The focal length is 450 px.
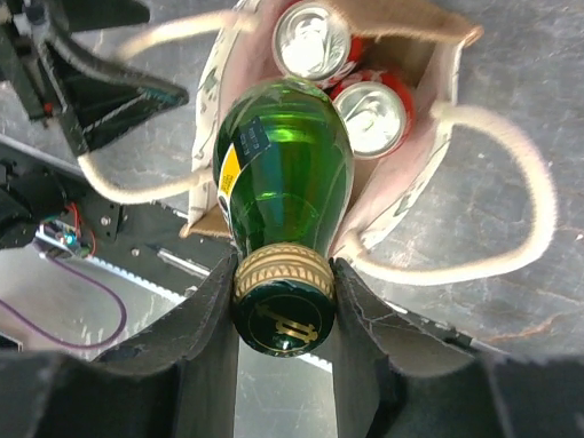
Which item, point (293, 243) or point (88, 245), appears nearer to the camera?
point (293, 243)

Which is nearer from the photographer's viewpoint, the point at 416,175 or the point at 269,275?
the point at 269,275

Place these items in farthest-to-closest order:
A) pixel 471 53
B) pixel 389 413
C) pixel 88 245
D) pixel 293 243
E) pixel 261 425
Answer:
pixel 261 425
pixel 88 245
pixel 471 53
pixel 293 243
pixel 389 413

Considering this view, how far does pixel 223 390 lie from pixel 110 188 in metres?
0.225

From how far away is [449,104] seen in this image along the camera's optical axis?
0.855 ft

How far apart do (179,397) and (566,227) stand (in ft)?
1.473

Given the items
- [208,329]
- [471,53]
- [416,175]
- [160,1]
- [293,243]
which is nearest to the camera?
[208,329]

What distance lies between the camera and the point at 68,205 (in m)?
0.548

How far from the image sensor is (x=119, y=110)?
0.281 m

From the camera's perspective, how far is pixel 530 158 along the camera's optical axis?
7.81 inches

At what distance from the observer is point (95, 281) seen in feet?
1.993

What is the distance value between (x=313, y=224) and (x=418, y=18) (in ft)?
0.885

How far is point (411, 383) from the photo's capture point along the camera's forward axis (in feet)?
0.186

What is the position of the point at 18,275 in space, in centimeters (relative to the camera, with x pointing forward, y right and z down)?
(64.6, -39.8, 8.2)

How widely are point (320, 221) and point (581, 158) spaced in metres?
0.347

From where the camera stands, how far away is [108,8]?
1.067ft

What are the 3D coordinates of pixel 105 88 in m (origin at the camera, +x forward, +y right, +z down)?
(0.262, -0.109, -0.077)

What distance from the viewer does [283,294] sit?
0.395 feet

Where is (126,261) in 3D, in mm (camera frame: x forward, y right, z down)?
(576, -214, 55)

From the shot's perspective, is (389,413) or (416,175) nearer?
(389,413)

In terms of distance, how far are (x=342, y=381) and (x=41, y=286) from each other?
0.643 meters

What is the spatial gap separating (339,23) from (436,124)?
0.092 m

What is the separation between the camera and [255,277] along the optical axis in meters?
0.123
